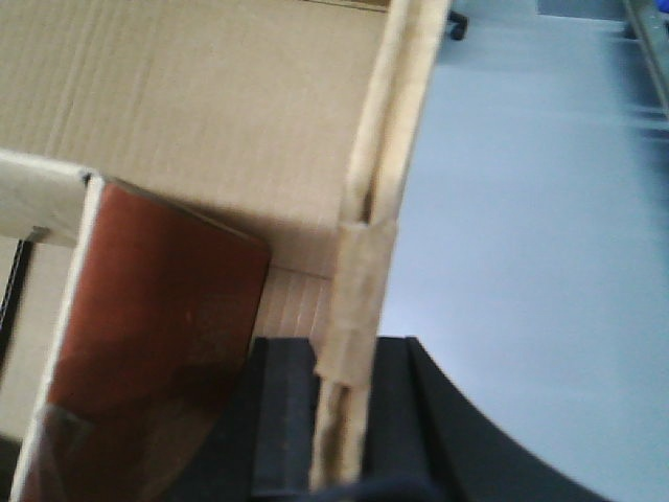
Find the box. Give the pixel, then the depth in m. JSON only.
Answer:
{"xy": [200, 105], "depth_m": 0.285}

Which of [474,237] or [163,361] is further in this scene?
[474,237]

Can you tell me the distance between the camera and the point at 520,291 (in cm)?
106.6

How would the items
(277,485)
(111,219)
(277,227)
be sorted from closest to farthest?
(277,485) → (111,219) → (277,227)

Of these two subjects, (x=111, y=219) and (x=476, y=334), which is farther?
(x=476, y=334)

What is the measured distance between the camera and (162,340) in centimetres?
17.3

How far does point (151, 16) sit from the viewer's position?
11.64 inches

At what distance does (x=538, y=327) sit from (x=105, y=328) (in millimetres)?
1041

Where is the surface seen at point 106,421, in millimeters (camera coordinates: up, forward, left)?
(-54, 148, 65)

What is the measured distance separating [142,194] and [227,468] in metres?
0.10

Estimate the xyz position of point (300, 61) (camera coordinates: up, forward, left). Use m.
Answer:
(0.094, 0.282, 0.018)

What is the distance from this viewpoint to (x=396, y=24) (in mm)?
94

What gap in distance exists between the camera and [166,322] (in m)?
0.17

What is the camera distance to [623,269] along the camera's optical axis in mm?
1076

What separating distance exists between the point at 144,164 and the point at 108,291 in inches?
6.28

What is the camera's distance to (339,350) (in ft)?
0.27

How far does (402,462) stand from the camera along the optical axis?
7.5cm

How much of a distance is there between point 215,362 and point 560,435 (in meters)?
1.00
